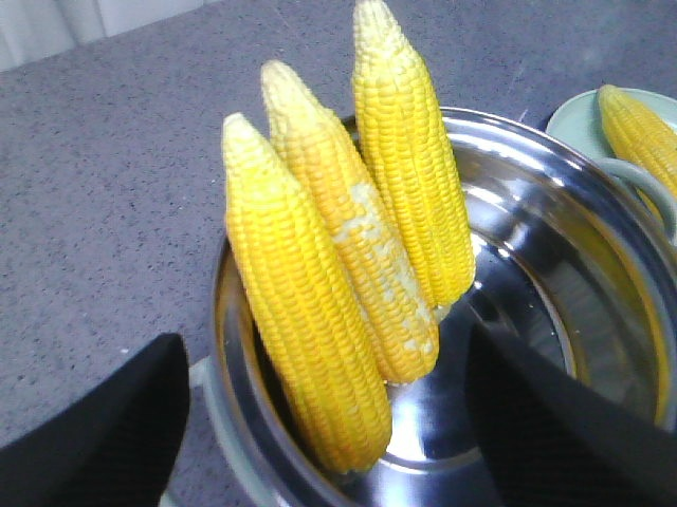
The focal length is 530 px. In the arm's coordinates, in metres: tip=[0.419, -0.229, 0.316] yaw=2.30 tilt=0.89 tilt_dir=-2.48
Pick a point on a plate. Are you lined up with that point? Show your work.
Plate: at (574, 124)
Spot straight below the gripper: (295, 436)
Error right in the image: about 0.251 m
Error up in the image: about 0.287 m
Image right, in the arm's axes = (cos(yaw), sin(yaw)) = (cos(2.30), sin(2.30)) = (-0.666, 0.746)
Image up, in the arm's axes = (-sin(yaw), cos(yaw)) = (-0.746, -0.666)
Move = error right * image right + error up * image up = 0.251 * (-0.666, 0.746) + 0.287 * (-0.746, -0.666) = (-0.381, -0.004) m
Goal = tip + move = (0.419, -0.229) + (-0.381, -0.004) = (0.038, -0.233) m
Length of the move = sqrt((-0.381)^2 + (-0.004)^2) = 0.381 m
Lined up (within 0.02 m)? 0.381 >= 0.02, so no
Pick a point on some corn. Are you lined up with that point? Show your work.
Corn: at (297, 285)
Spot straight below the gripper: (295, 436)
Error right in the image: about -0.003 m
Error up in the image: about 0.057 m
Image right, in the arm's axes = (cos(yaw), sin(yaw)) = (cos(2.30), sin(2.30)) = (-0.666, 0.746)
Image up, in the arm's axes = (-sin(yaw), cos(yaw)) = (-0.746, -0.666)
Move = error right * image right + error up * image up = -0.003 * (-0.666, 0.746) + 0.057 * (-0.746, -0.666) = (-0.041, -0.040) m
Goal = tip + move = (0.419, -0.229) + (-0.041, -0.040) = (0.378, -0.269) m
Length of the move = sqrt((-0.041)^2 + (-0.040)^2) = 0.057 m
Lined up (within 0.02 m)? 0.057 >= 0.02, so no
